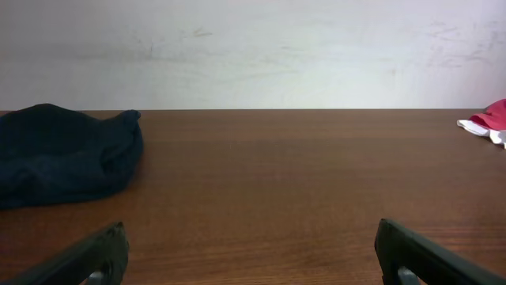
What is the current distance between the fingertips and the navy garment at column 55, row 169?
314 mm
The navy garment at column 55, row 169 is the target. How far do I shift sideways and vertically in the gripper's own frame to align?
left by 236 mm, then down by 89 mm
